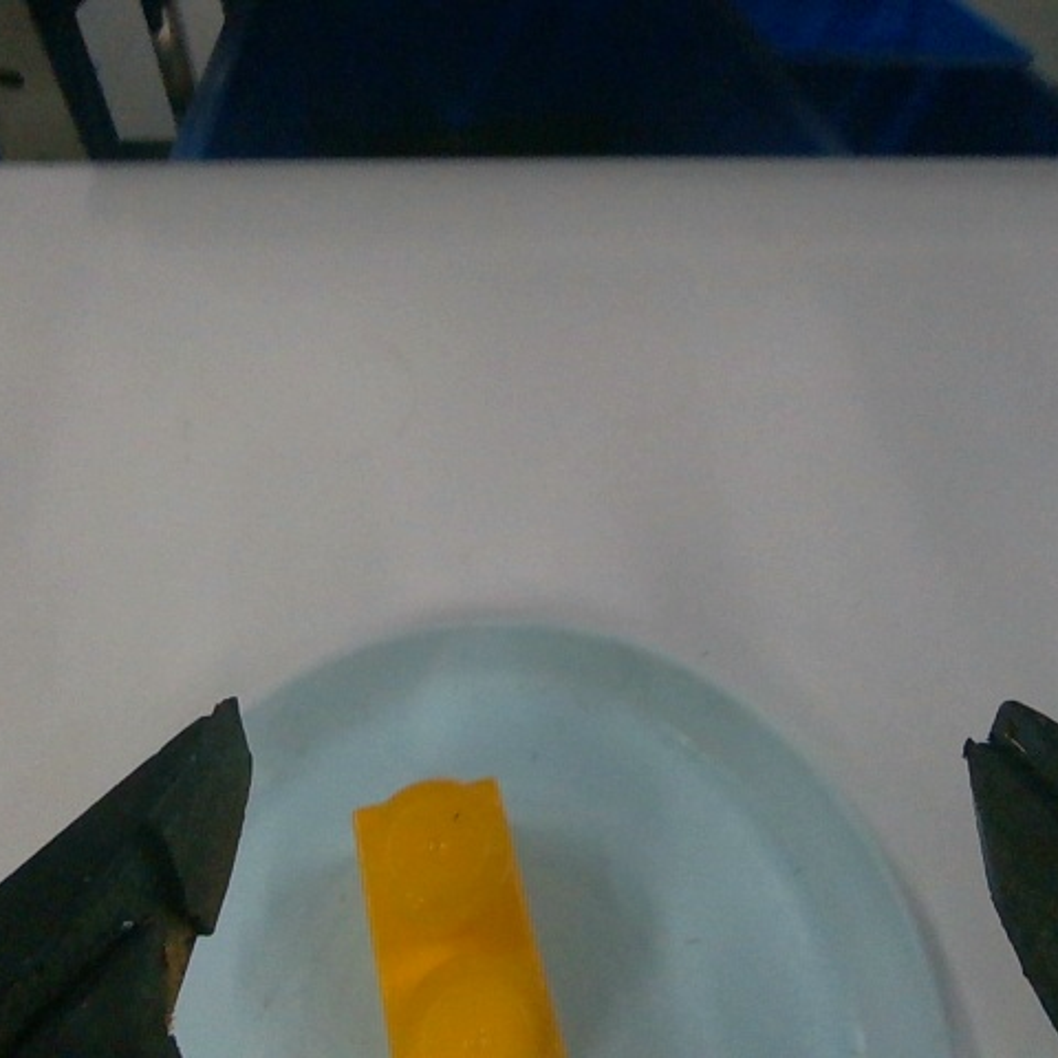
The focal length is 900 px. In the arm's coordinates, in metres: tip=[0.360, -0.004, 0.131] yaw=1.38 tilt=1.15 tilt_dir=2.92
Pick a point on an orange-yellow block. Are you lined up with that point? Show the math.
Orange-yellow block: pixel (457, 913)
Spot straight below the gripper: (549, 968)
Error right in the picture ≈ -0.019 m
Error up in the picture ≈ -0.001 m
Picture right, in the arm's axes = (cos(yaw), sin(yaw)) = (cos(1.38), sin(1.38)) = (0.190, 0.982)
Picture up, in the arm's axes = (-sin(yaw), cos(yaw)) = (-0.982, 0.190)
Move = error right × picture right + error up × picture up = -0.019 × (0.190, 0.982) + (-0.001) × (-0.982, 0.190) = (-0.003, -0.019) m
Goal = tip + move = (0.360, -0.004) + (-0.003, -0.019) = (0.357, -0.023) m
Distance to move = √((-0.003)² + (-0.019)²) = 0.019 m
Lined up (within 0.02 m)? 0.019 < 0.02, so yes
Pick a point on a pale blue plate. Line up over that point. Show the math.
Pale blue plate: pixel (732, 772)
Spot straight below the gripper: (549, 968)
Error right in the picture ≈ 0.047 m
Error up in the picture ≈ 0.044 m
Picture right, in the arm's axes = (cos(yaw), sin(yaw)) = (cos(1.38), sin(1.38)) = (0.190, 0.982)
Picture up, in the arm's axes = (-sin(yaw), cos(yaw)) = (-0.982, 0.190)
Move = error right × picture right + error up × picture up = 0.047 × (0.190, 0.982) + 0.044 × (-0.982, 0.190) = (-0.034, 0.055) m
Goal = tip + move = (0.360, -0.004) + (-0.034, 0.055) = (0.326, 0.051) m
Distance to move = √((-0.034)² + 0.055²) = 0.065 m
Lined up before moving (within 0.02 m)? 0.065 ≥ 0.02, so no
